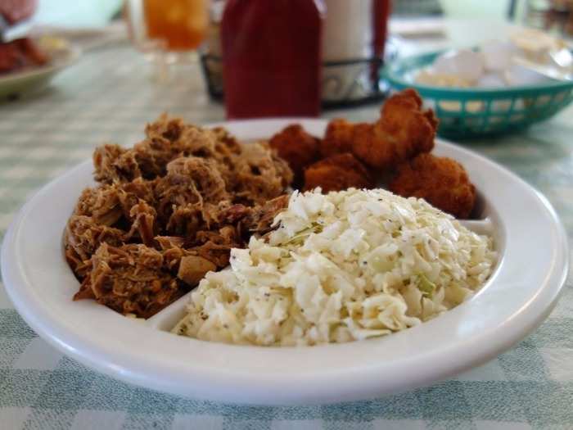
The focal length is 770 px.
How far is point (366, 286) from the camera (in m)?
0.289
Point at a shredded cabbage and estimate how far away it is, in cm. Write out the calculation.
Location: (340, 272)
Opposite edges: (175, 326), (489, 240)
Apparent span = sqrt((489 - 175)^2 + (326 - 240)^2) = 326 px
Physical span ≈ 12.5 cm
Depth = focal length * physical span / apparent span = 770 * 12.5 / 326 = 29.5 cm
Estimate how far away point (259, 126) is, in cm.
45.5
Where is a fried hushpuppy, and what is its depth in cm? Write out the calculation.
Location: (436, 183)
Opposite edges: (398, 169), (475, 198)
Apparent span = sqrt((475 - 398)^2 + (198 - 169)^2) = 82 px
Physical span ≈ 4.0 cm
Depth = focal length * physical span / apparent span = 770 * 4.0 / 82 = 37.6 cm
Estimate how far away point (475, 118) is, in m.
0.486
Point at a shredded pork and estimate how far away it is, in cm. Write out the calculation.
Location: (169, 214)
Opposite edges: (76, 274), (269, 148)
Apparent span = sqrt((269 - 76)^2 + (274 - 148)^2) = 230 px
Physical span ≈ 10.1 cm
Depth = focal length * physical span / apparent span = 770 * 10.1 / 230 = 33.8 cm
